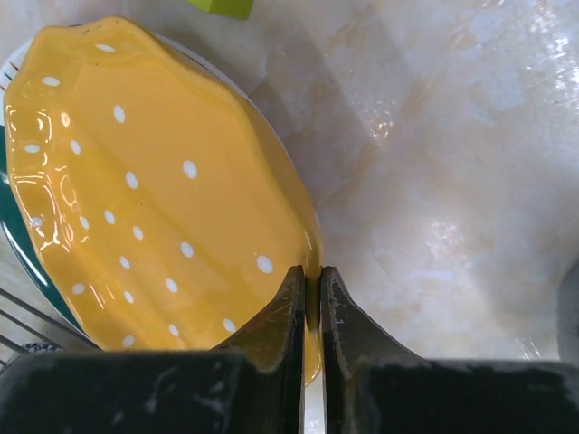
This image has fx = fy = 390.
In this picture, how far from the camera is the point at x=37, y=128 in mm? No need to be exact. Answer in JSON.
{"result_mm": 212}
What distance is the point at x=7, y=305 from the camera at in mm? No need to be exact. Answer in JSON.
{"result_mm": 328}
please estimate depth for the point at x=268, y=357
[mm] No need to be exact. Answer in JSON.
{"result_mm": 69}
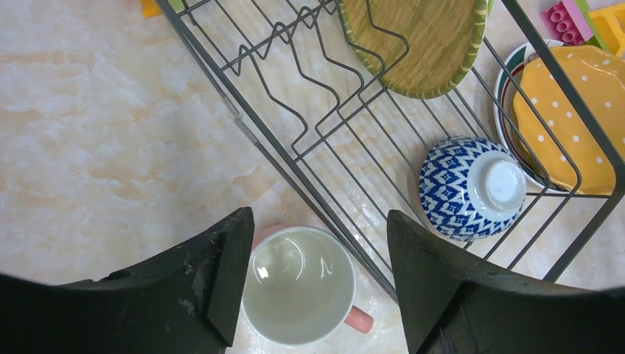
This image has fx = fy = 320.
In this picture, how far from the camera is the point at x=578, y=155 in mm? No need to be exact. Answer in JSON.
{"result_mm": 396}
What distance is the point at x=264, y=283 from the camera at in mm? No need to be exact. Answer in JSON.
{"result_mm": 298}
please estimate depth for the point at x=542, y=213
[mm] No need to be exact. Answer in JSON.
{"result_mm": 409}
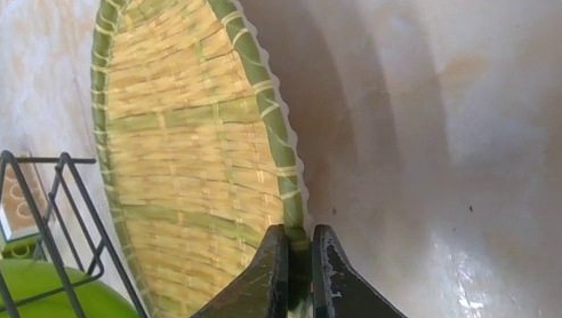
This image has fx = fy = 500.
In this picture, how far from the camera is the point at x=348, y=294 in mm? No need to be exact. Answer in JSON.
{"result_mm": 90}
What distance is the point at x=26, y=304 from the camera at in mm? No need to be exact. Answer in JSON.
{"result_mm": 252}
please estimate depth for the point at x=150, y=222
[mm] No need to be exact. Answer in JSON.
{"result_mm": 240}
